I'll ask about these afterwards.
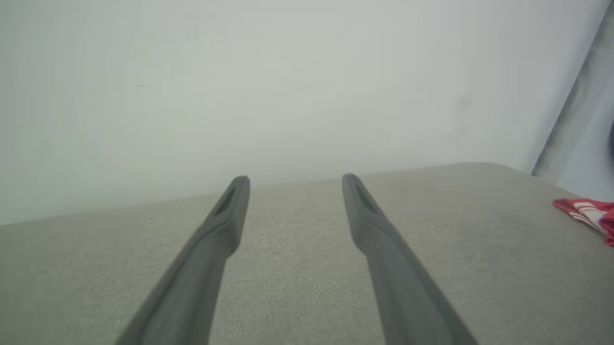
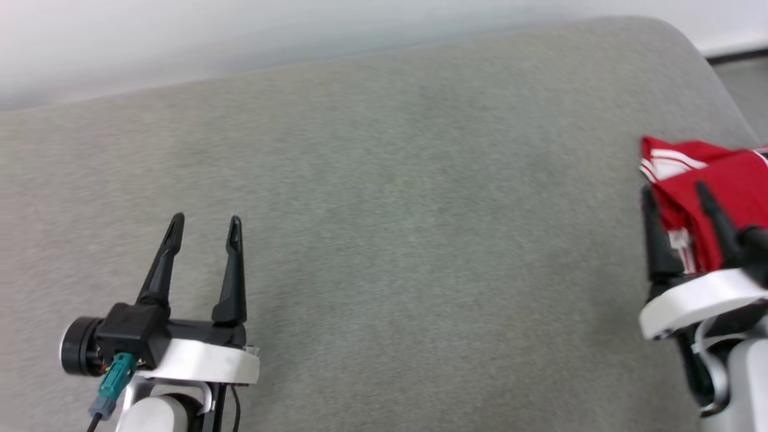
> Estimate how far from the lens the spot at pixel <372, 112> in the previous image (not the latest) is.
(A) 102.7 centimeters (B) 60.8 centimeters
B
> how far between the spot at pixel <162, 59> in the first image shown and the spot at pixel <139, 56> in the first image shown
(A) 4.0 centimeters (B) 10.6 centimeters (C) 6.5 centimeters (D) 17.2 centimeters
A
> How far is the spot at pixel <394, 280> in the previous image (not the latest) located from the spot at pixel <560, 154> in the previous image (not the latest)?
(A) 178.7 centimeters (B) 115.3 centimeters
B
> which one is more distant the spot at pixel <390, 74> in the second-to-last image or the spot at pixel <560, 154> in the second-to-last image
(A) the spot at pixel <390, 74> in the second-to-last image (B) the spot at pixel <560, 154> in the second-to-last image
B
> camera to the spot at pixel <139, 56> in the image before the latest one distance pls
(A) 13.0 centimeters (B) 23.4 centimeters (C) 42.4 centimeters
C
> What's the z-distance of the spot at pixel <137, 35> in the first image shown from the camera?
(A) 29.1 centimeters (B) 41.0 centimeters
B
